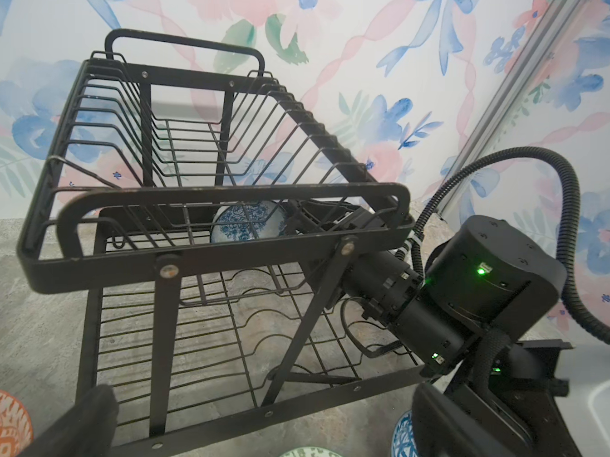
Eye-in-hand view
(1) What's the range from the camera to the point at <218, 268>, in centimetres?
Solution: I'd estimate 14.6 centimetres.
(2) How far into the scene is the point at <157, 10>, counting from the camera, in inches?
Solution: Roughly 14.3 inches from the viewpoint.
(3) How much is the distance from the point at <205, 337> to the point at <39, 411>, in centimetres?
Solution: Somewhere around 17.2 centimetres.
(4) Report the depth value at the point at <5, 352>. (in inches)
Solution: Maybe 11.1 inches.
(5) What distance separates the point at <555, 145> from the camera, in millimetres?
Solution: The depth is 646 millimetres.
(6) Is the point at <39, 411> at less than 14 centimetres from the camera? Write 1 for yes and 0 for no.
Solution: 0
